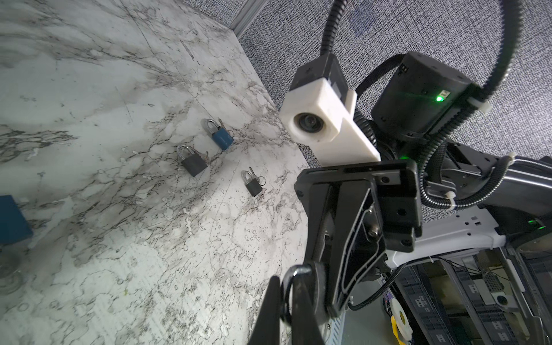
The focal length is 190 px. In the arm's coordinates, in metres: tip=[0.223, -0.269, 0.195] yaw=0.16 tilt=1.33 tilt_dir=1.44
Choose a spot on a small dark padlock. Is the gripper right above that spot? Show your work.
Small dark padlock: at (250, 177)
Where the gripper would land: (282, 288)
Offset right in the image ≈ 0.114 m, ignoring height (the point only appears left of the landing spot because of the viewpoint)
Offset up in the image ≈ 0.255 m
Image right, in the arm's axes = (cos(yaw), sin(yaw)) = (cos(0.16), sin(0.16)) = (0.987, 0.159)
Image up, in the arm's axes = (-sin(yaw), cos(yaw)) = (-0.159, 0.987)
Move = offset right × image right + offset up × image up = 0.114 × (0.987, 0.159) + 0.255 × (-0.159, 0.987) = (0.072, 0.270) m
New position = tip + move = (0.223, -0.269) + (0.072, 0.270) = (0.295, 0.001) m
Distance to move = √(0.072² + 0.270²) = 0.279 m
Lined up (within 0.02 m)? 0.279 ≥ 0.02, so no
